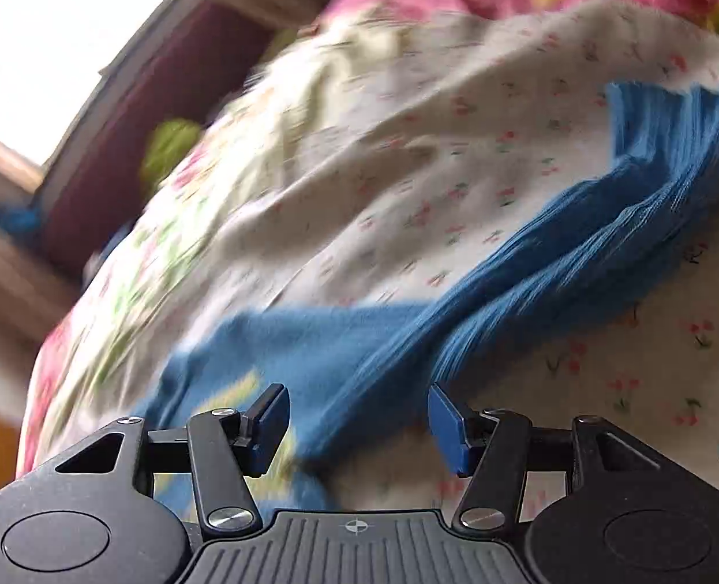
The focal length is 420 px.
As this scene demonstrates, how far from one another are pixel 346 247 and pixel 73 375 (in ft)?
2.421

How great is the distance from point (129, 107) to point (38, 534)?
2.130m

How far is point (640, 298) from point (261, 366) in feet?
0.808

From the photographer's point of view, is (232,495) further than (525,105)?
No

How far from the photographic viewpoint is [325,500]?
0.200 metres

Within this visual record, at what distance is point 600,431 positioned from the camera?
0.077 m

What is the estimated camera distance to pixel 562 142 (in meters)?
0.232

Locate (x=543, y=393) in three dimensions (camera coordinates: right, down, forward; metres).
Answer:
(0.076, 0.042, 0.162)

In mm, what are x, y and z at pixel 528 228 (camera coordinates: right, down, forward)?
(71, -27, 171)

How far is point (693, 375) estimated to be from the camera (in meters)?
0.121

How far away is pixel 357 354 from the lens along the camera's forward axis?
0.232 meters

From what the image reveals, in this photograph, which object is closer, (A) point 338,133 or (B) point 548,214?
(B) point 548,214

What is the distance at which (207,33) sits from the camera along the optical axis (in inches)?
62.07

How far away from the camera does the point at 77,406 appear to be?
1.979 ft

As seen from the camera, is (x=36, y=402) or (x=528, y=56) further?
(x=36, y=402)

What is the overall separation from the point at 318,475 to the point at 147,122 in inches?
79.05

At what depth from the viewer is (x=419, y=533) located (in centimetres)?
5.1

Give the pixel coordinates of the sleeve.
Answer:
[617,231]
